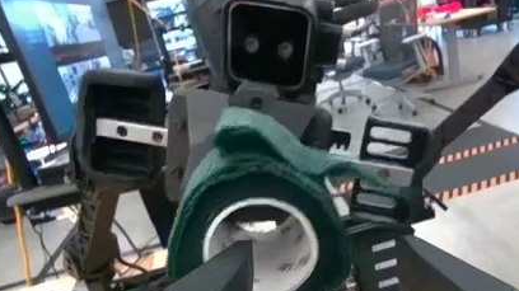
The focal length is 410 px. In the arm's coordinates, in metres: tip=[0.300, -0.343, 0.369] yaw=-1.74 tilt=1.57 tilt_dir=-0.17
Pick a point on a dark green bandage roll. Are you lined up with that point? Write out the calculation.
Dark green bandage roll: pixel (260, 170)
Spot straight below the gripper: (331, 257)
Gap right in the image ~ -0.014 m
Gap up in the image ~ 0.004 m
Image right, in the arm's axes = (cos(yaw), sin(yaw)) = (cos(-1.74), sin(-1.74)) = (-0.168, -0.986)
Image up, in the arm's axes = (-sin(yaw), cos(yaw)) = (0.986, -0.168)
Move = gap right * image right + gap up * image up = -0.014 * (-0.168, -0.986) + 0.004 * (0.986, -0.168) = (0.006, 0.013) m
Target = tip + move = (0.300, -0.343) + (0.006, 0.013) = (0.306, -0.330) m
Length of the move = sqrt(0.006**2 + 0.013**2) = 0.014 m
Lined up (within 0.02 m)? 0.014 < 0.02, so yes
